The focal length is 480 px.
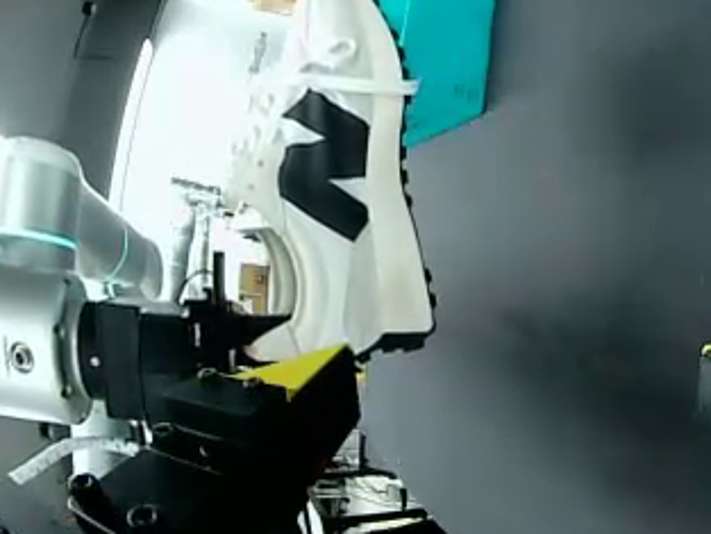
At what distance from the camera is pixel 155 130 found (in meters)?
4.54

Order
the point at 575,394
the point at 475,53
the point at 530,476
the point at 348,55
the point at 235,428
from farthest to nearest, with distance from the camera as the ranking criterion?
the point at 475,53 > the point at 530,476 > the point at 575,394 > the point at 348,55 > the point at 235,428

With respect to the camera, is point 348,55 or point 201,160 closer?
point 348,55

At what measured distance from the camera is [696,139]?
28.7 centimetres

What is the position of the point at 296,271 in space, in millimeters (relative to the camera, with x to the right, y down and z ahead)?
(-38, 4, 302)

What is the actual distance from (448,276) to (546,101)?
310mm

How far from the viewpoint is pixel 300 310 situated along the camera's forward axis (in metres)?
0.30

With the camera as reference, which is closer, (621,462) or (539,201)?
(621,462)

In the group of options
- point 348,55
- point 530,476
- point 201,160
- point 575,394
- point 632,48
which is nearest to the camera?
point 348,55

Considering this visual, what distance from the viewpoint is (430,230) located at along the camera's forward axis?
0.79 meters

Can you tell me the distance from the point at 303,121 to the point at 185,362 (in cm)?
16.7

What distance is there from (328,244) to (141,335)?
13.2 centimetres

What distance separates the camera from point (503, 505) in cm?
54.1

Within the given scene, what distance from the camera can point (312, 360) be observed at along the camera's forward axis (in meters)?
0.11

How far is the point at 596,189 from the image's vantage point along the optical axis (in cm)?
40.3

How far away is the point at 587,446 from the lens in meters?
0.40

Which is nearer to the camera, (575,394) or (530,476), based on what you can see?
(575,394)

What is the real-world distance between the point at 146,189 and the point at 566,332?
4.86 metres

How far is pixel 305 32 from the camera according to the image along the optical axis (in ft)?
1.02

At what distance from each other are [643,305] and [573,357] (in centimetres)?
10.8

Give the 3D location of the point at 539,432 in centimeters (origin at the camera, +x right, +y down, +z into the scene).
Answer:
(18.6, 18.8, 47.6)

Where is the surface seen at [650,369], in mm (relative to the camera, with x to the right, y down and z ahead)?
(231, 94, 331)

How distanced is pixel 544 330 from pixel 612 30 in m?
0.33
